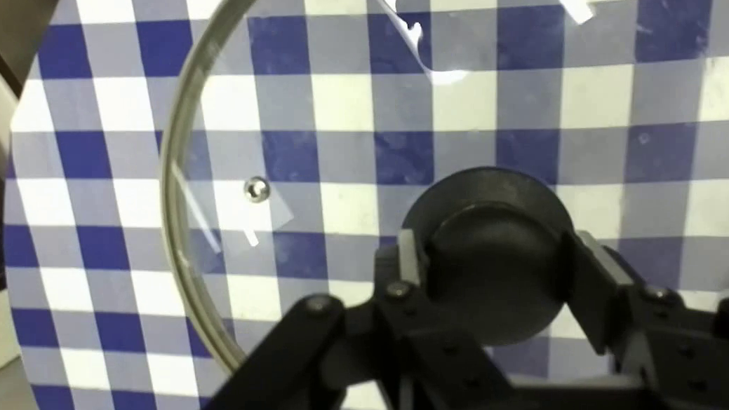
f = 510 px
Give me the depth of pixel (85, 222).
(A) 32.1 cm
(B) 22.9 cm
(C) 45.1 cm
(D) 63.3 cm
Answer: C
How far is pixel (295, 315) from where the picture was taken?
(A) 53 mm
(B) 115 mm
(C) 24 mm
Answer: B
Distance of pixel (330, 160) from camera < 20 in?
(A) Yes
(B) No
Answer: A
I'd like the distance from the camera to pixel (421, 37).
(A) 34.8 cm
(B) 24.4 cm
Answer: A
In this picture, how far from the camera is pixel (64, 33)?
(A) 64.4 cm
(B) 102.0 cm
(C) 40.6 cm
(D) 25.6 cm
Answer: C
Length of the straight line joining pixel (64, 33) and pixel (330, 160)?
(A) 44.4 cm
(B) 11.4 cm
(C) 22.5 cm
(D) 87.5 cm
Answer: C
